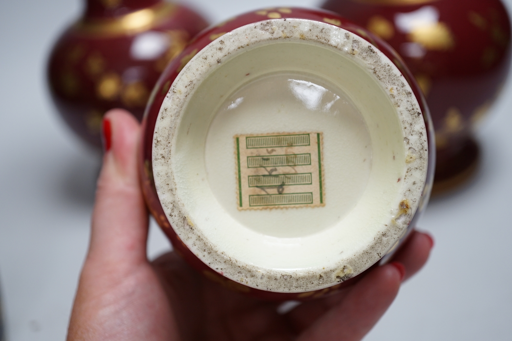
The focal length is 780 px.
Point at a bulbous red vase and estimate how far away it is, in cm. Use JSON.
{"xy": [286, 153], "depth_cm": 29.0}
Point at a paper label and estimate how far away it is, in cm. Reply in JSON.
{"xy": [279, 170], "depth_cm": 29.1}
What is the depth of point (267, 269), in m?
0.270
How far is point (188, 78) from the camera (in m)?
0.274
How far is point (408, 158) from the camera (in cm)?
27.2
